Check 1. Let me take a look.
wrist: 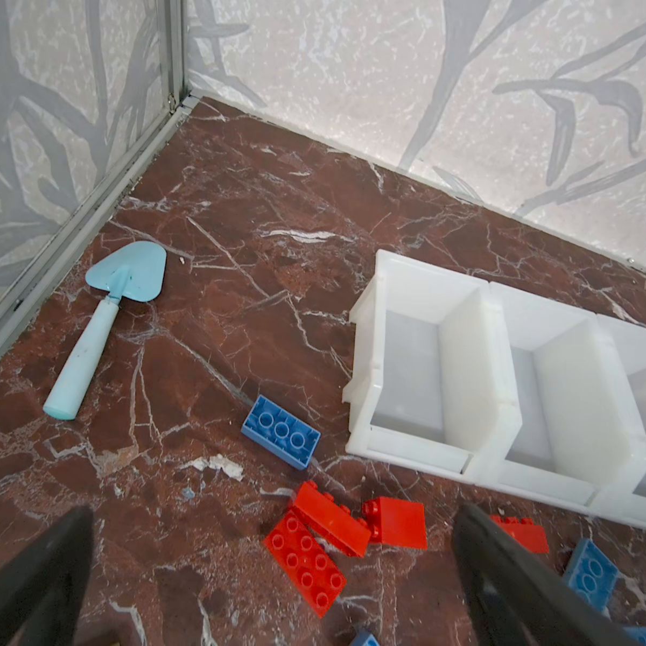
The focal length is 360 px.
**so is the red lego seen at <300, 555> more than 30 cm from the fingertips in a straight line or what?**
no

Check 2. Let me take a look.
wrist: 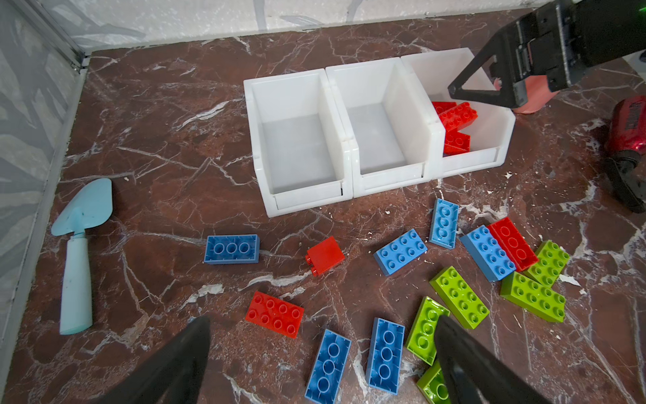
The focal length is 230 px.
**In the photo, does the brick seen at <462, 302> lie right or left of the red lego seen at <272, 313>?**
right

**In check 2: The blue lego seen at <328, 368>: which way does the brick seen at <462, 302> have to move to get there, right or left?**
left

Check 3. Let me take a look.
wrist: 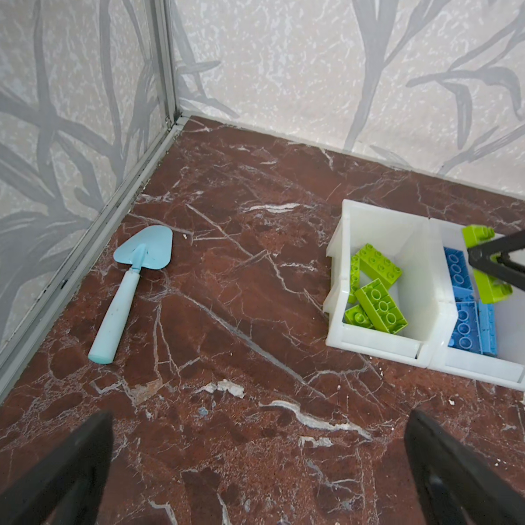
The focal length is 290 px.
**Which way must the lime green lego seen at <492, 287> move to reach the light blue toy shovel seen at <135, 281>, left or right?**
left

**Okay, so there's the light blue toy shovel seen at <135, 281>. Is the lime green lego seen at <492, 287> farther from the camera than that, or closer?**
closer

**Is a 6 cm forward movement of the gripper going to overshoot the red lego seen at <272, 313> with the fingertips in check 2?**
no

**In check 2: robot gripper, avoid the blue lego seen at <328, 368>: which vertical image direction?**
up

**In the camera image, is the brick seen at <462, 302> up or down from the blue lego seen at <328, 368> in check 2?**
up

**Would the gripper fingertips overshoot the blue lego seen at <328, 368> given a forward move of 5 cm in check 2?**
no

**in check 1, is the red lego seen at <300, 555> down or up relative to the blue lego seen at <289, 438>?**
down

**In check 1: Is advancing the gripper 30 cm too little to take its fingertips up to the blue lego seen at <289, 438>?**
no

